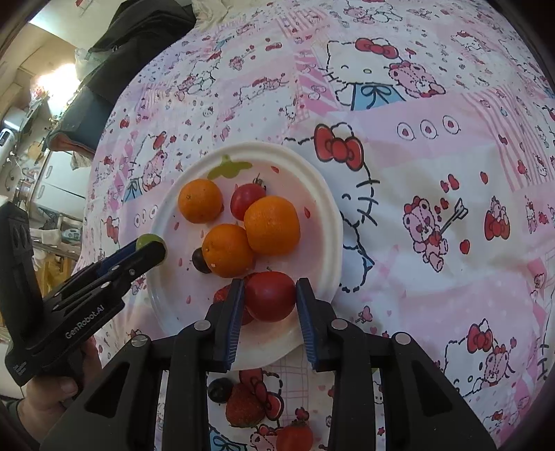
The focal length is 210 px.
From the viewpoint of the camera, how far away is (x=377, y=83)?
14.2 cm

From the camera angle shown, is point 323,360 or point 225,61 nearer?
point 323,360

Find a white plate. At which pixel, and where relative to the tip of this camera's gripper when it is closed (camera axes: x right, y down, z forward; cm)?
(330,222), offset (3.9, -4.2, 0.8)

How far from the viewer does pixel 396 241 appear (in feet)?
0.41

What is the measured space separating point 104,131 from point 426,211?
1.785ft

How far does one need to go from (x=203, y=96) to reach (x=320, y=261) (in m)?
0.29

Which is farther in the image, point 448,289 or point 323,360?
point 448,289

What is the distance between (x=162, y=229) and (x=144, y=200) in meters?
0.07

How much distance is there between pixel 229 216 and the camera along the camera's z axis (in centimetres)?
20.0

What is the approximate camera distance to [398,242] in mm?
125

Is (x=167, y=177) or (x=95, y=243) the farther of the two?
(x=95, y=243)

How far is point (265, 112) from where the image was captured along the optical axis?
0.20 metres

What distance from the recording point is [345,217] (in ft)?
0.48

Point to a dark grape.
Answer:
(201, 264)

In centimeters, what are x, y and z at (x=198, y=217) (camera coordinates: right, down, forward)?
(-6.6, -1.2, 19.1)

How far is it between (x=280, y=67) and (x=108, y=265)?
292 mm

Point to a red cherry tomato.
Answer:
[247,201]

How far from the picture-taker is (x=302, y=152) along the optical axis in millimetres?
167

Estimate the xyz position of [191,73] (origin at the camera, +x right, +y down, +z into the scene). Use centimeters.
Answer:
(-15.0, -30.5, 31.2)

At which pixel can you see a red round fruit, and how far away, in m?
[271, 300], 0.112 m

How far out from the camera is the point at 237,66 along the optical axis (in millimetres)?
255

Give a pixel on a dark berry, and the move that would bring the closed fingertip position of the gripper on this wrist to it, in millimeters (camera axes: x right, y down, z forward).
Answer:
(219,389), offset (-43, 101, 14)
